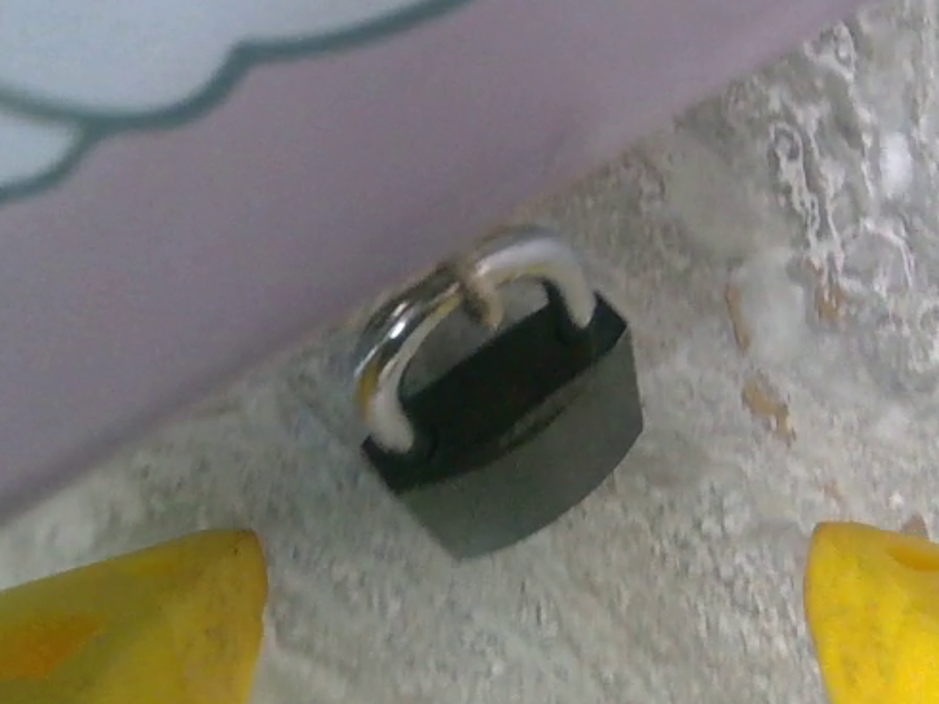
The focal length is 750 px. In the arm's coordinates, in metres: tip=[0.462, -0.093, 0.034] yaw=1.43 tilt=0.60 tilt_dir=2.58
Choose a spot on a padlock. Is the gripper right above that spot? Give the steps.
Padlock: at (509, 423)
Going straight down, the gripper lands at: (515, 554)
Offset right in the picture ≈ -0.005 m
Offset up in the picture ≈ 0.018 m
Picture right, in the arm's axes = (cos(yaw), sin(yaw)) = (cos(1.43), sin(1.43)) = (0.140, 0.990)
Picture up, in the arm's axes = (-sin(yaw), cos(yaw)) = (-0.990, 0.140)
Move = offset right × picture right + offset up × picture up = -0.005 × (0.140, 0.990) + 0.018 × (-0.990, 0.140) = (-0.019, -0.002) m
Goal = tip + move = (0.462, -0.093) + (-0.019, -0.002) = (0.443, -0.095) m
Distance to move = √((-0.019)² + (-0.002)²) = 0.019 m
Lined up (within 0.02 m)? 0.019 < 0.02, so yes
